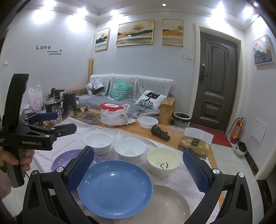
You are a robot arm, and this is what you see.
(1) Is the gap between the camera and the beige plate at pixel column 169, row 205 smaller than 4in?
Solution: nope
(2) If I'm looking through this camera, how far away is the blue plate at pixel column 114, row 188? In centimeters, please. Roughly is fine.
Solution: 25cm
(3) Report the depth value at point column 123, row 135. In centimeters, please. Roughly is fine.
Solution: 55cm
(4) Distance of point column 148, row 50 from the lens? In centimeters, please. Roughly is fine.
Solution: 167cm
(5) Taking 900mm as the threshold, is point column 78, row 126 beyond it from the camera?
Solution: nope
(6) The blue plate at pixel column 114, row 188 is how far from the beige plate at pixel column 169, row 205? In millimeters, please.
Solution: 165mm
